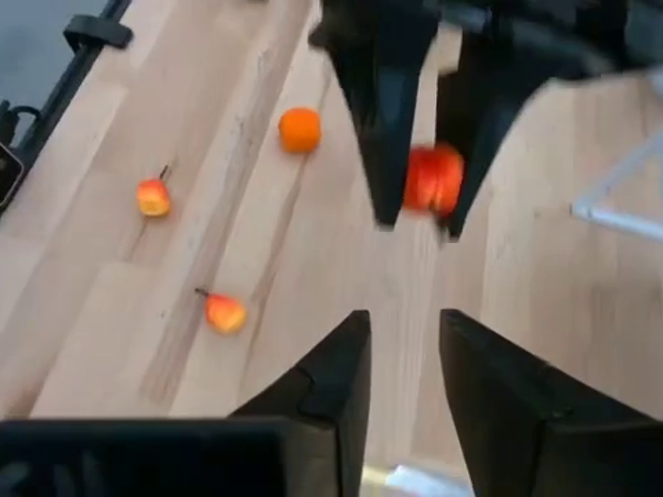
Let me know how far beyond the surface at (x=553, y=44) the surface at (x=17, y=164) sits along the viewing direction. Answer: about 0.227 m
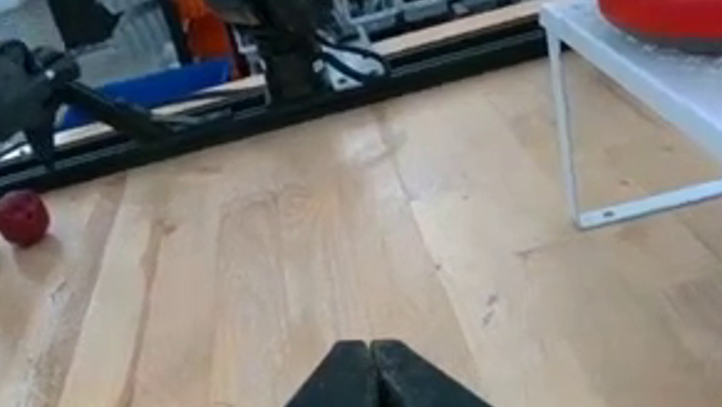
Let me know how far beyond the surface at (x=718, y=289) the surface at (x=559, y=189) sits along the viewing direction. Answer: about 0.123 m
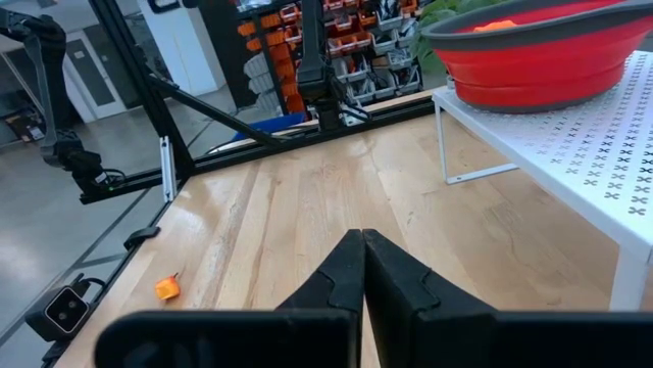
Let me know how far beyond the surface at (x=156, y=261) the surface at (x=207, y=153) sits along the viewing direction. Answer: about 0.364 m
